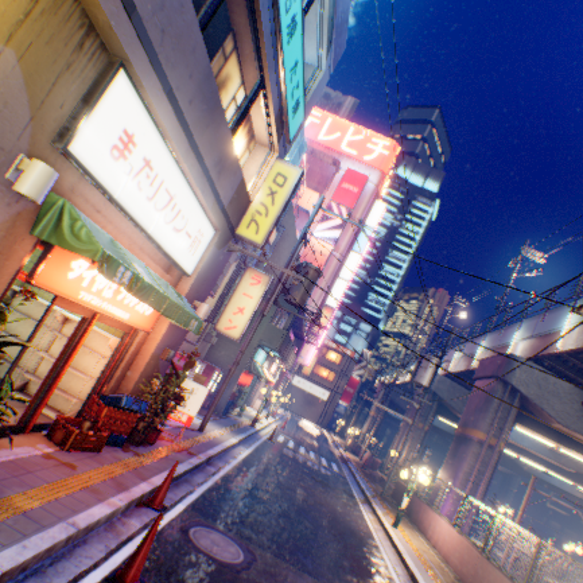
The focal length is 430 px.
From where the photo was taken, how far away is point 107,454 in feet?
27.6

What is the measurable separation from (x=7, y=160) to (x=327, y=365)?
2593 inches

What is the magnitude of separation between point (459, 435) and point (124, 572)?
828 inches

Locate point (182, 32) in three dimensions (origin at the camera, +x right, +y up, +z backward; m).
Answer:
(-1.51, 3.57, -6.15)

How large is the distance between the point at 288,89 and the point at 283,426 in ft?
90.6

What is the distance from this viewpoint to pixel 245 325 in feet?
63.7

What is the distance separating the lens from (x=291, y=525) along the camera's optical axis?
1042cm

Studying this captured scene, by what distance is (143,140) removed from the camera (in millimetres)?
6569

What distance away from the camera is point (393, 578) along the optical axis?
1028 cm

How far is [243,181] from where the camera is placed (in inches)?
420

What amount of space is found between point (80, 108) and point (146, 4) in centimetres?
146

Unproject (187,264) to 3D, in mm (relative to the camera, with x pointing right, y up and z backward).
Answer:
(-2398, 609, -10082)

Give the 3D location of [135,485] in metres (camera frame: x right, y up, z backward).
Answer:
(-2.77, -3.45, -7.59)

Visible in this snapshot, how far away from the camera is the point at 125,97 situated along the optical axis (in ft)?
19.1

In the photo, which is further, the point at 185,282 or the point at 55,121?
the point at 185,282

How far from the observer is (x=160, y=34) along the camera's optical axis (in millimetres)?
5760

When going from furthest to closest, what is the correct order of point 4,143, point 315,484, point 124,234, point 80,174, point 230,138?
1. point 315,484
2. point 230,138
3. point 124,234
4. point 80,174
5. point 4,143

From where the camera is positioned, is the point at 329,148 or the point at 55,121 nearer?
the point at 55,121

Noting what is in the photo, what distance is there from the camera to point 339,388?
67679 mm

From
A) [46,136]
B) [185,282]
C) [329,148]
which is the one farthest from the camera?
[329,148]

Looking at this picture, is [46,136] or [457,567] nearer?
[46,136]

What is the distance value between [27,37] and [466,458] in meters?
22.4

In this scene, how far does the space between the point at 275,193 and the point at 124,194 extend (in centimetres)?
589
